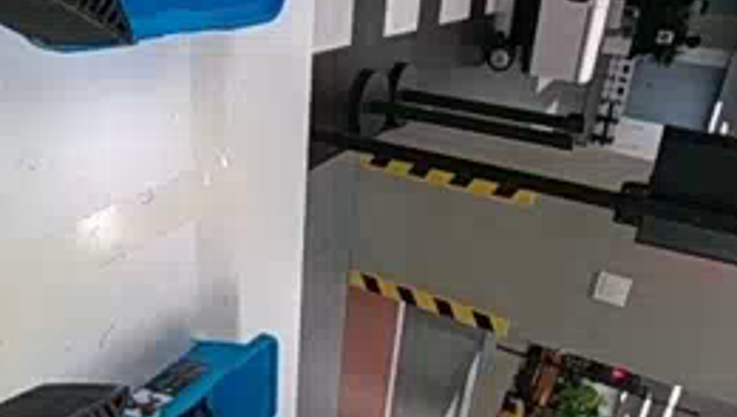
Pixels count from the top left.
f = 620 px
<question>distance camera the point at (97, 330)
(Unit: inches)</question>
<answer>19.3 in</answer>
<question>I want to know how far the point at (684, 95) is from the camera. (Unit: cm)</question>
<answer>1120.0 cm</answer>
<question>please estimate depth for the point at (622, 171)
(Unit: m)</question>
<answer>2.720 m</answer>
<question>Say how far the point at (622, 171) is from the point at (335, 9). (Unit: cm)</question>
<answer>143.1 cm</answer>
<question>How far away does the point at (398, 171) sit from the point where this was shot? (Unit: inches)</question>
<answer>107.4 in</answer>
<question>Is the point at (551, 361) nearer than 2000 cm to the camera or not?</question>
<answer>yes</answer>
